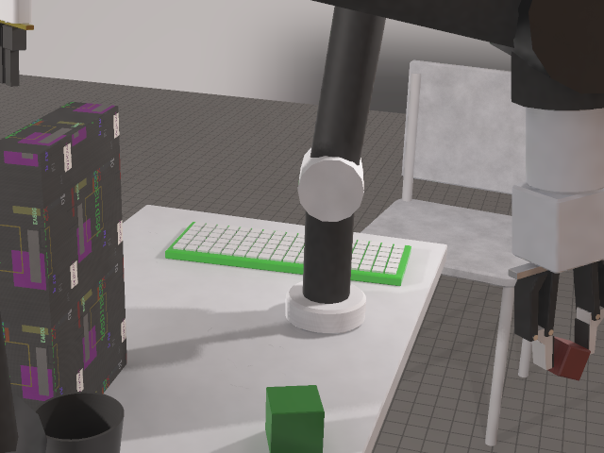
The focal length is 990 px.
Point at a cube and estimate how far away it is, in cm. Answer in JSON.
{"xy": [294, 419], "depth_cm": 100.0}
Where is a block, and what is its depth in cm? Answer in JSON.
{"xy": [569, 359], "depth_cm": 76.6}
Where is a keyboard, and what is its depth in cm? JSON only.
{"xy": [282, 252], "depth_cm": 148.5}
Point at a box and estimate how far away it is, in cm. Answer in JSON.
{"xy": [62, 253], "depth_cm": 97.2}
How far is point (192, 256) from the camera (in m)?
1.478
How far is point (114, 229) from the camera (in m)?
1.101
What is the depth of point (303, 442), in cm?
101.1
